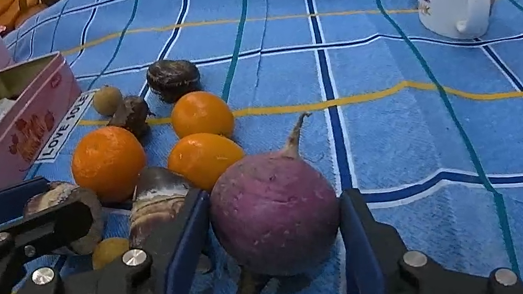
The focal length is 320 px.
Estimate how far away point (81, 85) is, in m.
0.30
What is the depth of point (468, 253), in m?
0.11
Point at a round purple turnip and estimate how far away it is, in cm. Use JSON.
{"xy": [275, 216], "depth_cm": 9.8}
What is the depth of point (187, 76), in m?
0.24
